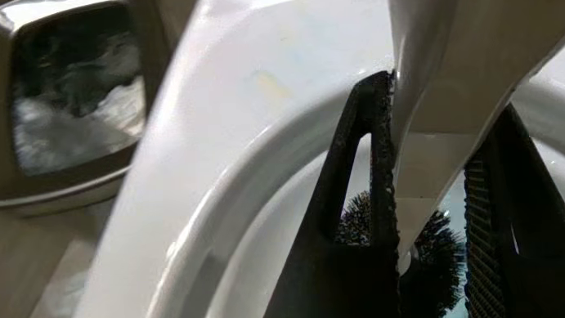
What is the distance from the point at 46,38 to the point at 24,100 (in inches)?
2.99

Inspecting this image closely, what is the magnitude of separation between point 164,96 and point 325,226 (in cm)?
25.7

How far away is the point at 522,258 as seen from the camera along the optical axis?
2.95 inches

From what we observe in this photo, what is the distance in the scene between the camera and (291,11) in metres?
0.327

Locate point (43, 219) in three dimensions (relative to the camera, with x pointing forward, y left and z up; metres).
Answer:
(0.494, 0.200, -0.050)

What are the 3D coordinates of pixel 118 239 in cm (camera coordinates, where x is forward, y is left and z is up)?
(30.0, 8.5, -4.2)

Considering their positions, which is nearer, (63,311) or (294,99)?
(294,99)

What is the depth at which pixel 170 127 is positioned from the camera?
0.317 metres

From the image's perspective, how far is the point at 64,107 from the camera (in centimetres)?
59.3

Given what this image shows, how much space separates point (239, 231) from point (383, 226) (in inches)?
10.27

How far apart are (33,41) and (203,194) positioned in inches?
13.92

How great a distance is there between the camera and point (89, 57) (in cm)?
60.0

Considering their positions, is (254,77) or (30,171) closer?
(254,77)

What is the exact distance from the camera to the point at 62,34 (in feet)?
1.859

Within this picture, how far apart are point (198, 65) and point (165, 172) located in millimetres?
68

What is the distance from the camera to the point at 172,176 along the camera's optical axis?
1.003 feet

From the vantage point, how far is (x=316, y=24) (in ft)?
1.050

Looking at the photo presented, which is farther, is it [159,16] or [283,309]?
[159,16]

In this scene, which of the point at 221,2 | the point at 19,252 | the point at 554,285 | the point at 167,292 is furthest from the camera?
the point at 19,252

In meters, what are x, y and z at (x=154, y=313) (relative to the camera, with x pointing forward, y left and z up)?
(0.284, 0.062, -0.076)

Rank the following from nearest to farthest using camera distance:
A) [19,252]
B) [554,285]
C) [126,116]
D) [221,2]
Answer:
[554,285] → [221,2] → [126,116] → [19,252]

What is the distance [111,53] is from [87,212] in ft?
0.623

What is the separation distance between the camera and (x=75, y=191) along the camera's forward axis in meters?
0.459
